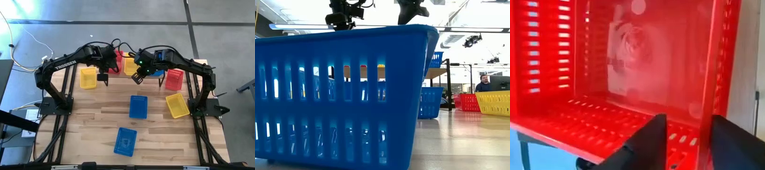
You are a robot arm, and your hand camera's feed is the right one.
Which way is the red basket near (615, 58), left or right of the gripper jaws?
I'd say left.
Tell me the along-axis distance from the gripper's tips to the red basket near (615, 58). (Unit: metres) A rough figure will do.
0.11 meters from the fingertips.
